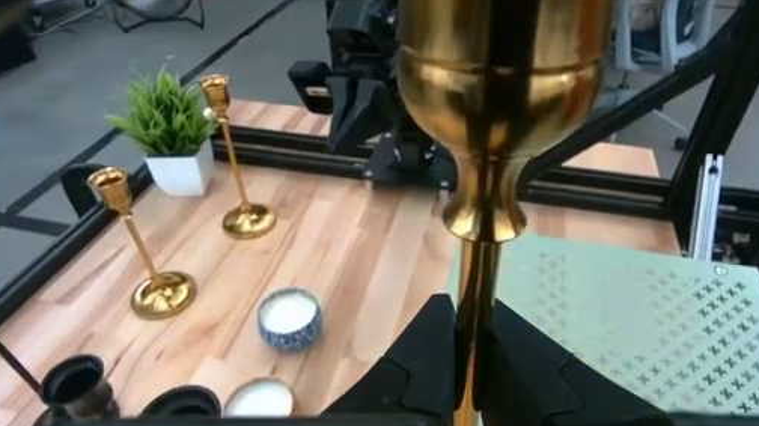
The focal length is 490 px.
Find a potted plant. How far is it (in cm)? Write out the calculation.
Position in the image: (167, 125)
Opposite edges: (135, 80), (208, 178)
Apparent size = sqrt((208 - 135)^2 + (178 - 80)^2) = 122 px
Actual size ≈ 15.5 cm
Depth = focal length * actual size / apparent size = 490 * 15.5 / 122 = 62.3 cm
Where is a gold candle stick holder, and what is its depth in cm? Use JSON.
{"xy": [164, 294], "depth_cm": 55.2}
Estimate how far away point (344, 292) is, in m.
0.577
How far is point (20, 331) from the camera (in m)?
0.522
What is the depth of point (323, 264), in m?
0.614
